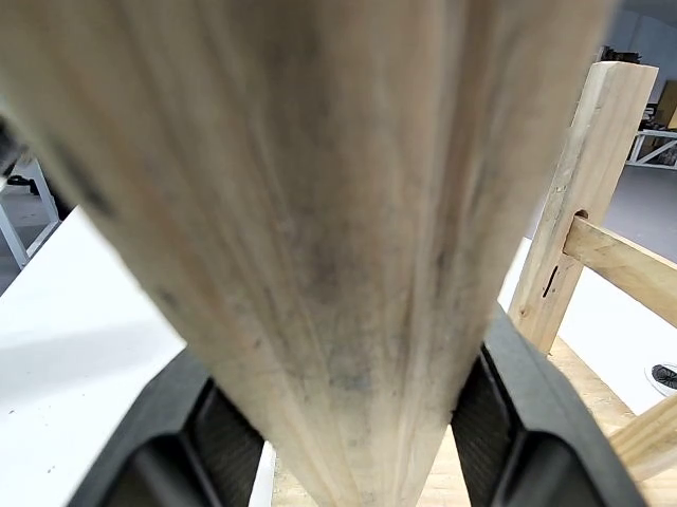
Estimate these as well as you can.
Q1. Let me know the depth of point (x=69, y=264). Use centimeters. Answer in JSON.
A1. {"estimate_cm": 39.7}

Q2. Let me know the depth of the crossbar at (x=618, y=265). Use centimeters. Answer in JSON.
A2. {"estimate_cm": 18.5}

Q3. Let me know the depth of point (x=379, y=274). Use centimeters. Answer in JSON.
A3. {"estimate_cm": 4.8}

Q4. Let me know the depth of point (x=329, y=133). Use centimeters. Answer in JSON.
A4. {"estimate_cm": 3.8}

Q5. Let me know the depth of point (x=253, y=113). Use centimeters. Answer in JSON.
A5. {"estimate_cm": 3.7}

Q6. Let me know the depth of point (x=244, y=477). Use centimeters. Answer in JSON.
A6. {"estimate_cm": 7.1}

